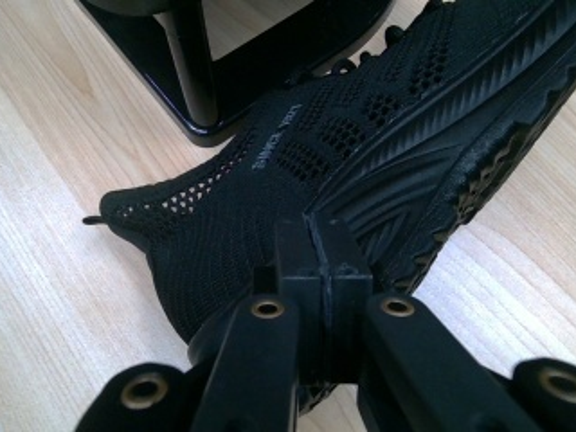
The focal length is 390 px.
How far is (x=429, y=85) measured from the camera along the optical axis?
0.364ft

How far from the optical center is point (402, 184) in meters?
0.10

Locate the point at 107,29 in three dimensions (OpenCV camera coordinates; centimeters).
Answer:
(-10.7, -11.0, 22.6)

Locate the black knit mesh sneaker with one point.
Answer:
[360,153]

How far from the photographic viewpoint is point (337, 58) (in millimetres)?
232

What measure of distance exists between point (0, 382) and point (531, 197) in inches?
11.05

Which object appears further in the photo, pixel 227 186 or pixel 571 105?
pixel 571 105

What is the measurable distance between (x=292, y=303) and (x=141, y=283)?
0.14 meters

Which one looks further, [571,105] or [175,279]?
[571,105]

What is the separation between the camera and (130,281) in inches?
7.42

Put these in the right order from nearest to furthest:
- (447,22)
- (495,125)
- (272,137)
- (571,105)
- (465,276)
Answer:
(495,125)
(447,22)
(272,137)
(465,276)
(571,105)

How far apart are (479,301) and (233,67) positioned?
18.0 cm

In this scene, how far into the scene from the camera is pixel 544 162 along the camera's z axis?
225 millimetres

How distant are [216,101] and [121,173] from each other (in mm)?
65

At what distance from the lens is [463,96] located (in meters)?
0.10

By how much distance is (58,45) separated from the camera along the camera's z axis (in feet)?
0.76

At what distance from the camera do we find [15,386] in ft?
0.56

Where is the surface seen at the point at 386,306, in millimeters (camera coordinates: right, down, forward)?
(18, 17, 72)
